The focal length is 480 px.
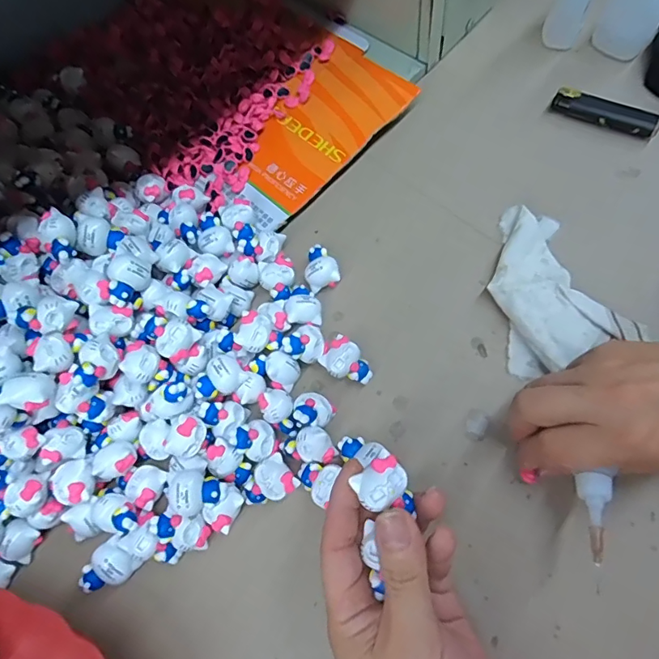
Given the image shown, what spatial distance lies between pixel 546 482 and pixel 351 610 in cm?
14.5

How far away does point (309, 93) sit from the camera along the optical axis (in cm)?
40.5

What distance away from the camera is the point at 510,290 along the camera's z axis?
0.321 m

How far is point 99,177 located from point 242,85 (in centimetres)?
14.5

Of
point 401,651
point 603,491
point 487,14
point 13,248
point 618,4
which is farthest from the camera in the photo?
point 487,14

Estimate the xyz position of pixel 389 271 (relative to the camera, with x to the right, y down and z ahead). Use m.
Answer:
(0.045, -0.043, 0.359)

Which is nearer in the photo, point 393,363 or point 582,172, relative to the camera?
point 393,363

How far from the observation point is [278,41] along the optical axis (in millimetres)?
434

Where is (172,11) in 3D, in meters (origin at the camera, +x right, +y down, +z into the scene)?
(-0.148, -0.300, 0.451)

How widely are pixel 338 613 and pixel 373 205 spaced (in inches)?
11.03

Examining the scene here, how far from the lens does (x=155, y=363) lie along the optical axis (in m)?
0.295

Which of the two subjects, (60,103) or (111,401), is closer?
(111,401)

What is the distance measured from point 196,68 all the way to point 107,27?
0.371 ft

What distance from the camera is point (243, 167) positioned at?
1.266 feet

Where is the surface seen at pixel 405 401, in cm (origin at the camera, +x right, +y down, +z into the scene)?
(5.1, 4.8, 32.0)

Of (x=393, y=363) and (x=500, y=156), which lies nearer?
(x=393, y=363)

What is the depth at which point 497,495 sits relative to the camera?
0.950 ft

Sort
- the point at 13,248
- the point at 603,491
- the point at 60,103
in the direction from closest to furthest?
the point at 603,491 < the point at 13,248 < the point at 60,103

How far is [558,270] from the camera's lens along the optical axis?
334mm

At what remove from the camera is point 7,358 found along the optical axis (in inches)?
10.89

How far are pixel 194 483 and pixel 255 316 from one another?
11.0cm

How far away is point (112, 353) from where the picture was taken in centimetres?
28.2

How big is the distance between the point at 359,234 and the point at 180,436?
7.76 inches
